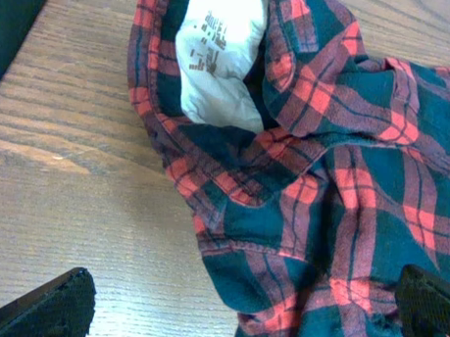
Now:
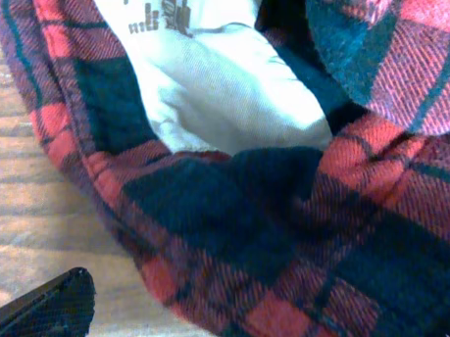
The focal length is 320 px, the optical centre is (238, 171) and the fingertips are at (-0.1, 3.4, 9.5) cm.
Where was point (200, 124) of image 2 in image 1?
[206, 116]
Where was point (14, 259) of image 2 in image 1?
[96, 155]
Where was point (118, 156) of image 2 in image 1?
[170, 117]
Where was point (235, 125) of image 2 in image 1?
[224, 119]
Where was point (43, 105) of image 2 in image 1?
[138, 86]
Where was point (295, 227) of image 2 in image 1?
[240, 159]
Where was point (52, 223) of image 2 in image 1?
[120, 143]
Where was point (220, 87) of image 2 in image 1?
[221, 101]
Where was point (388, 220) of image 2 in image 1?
[274, 162]
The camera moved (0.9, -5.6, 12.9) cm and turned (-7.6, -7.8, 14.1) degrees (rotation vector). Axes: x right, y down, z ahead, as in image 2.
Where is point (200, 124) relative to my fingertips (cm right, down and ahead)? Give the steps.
Match in image 1: (206, 116)
Lens distortion: small
With the camera's turn undone = (206, 116) rotated by (7.6, 7.8, -14.1) degrees = (231, 76)
Parallax in y = 76 - 124 = -48 px
Pixels from centre = 76 - 171 = -95 px
Depth = (focal length * move down - pixels from centre * move ahead) / parallax = (320 * (-5.6) - (-95) * 12.9) / (-48) = (-1792 - (-1225.5)) / (-48) = -566.5 / (-48) = 11.8 cm
Right of the camera = (x - centre x) * depth / focal length = (200 - 238) * 11.8 / 320 = -1.4 cm
Down from the camera = (y - centre y) * depth / focal length = (124 - 171) * 11.8 / 320 = -1.7 cm
From the fingertips = (right, down, depth) - fingertips = (-1.4, -1.7, 11.8) - (-0.1, 3.4, 9.5) = (-1.3, -5.1, 2.3) cm
Between the fingers? no
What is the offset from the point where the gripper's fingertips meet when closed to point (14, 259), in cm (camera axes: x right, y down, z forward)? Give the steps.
Match in image 1: (96, 155)
Lens distortion: small
With the camera's turn undone = (96, 155) rotated by (7.6, 7.8, -14.1) degrees = (139, 143)
Parallax in x = 139 - 14 = 125 px
Pixels from centre = 139 - 238 = -99 px
Depth = (focal length * move right - pixels from centre * move ahead) / parallax = (320 * 0.9 - (-99) * 12.9) / 125 = (288 - (-1277.1)) / 125 = 1565.1 / 125 = 12.5 cm
Right of the camera ≈ -8.9 cm
Down from the camera ≈ 3.5 cm
From the fingertips = (right, down, depth) - fingertips = (-8.9, 3.5, 12.5) - (-0.1, 3.4, 9.5) = (-8.8, 0.1, 3.0) cm
Between the fingers? no
